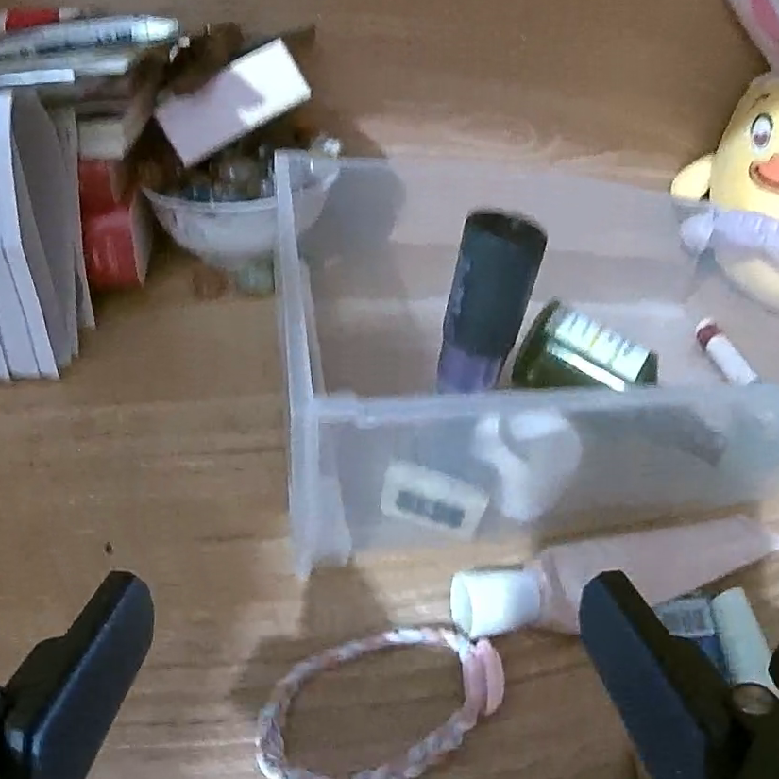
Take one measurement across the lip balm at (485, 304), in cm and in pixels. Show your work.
Real span ≈ 2.4 cm
Opposite edges: (449, 296), (523, 313)
Span in pixels = sqrt((523 - 449)^2 + (313 - 296)^2) = 76 px
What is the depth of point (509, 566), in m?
0.194
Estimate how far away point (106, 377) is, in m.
0.243
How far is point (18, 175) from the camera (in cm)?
16.8
